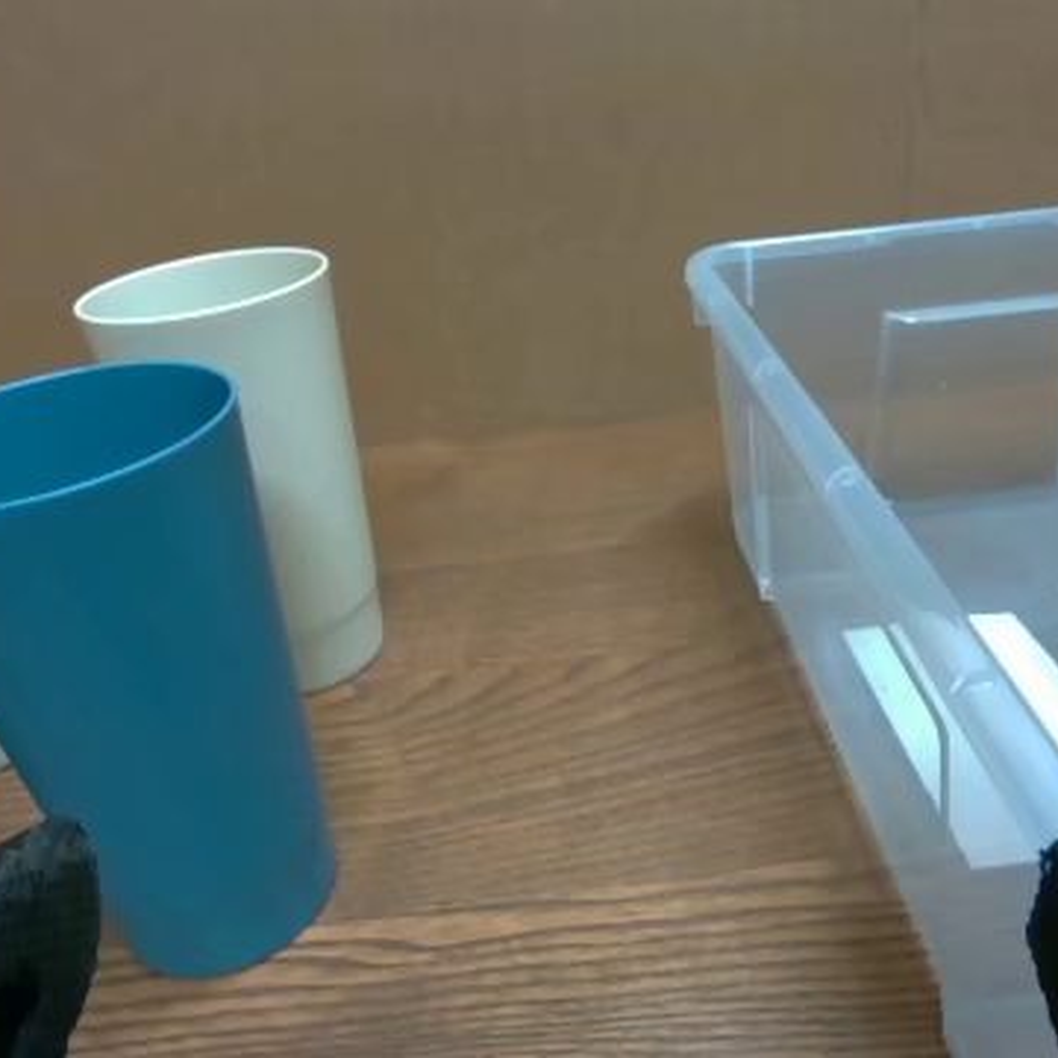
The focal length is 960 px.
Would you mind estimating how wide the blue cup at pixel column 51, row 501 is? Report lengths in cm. about 7.6 centimetres
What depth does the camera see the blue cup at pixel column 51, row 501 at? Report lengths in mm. about 199 millimetres
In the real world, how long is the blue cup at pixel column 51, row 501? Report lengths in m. about 0.178 metres
